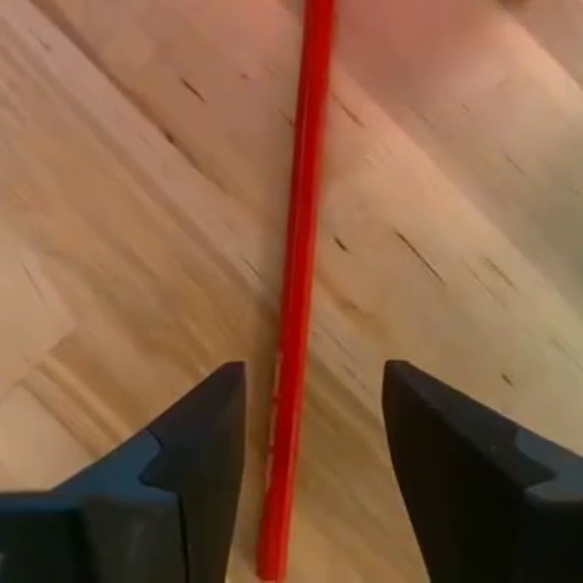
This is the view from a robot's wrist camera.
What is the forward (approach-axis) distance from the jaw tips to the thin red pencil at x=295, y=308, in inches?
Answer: 1.2in.
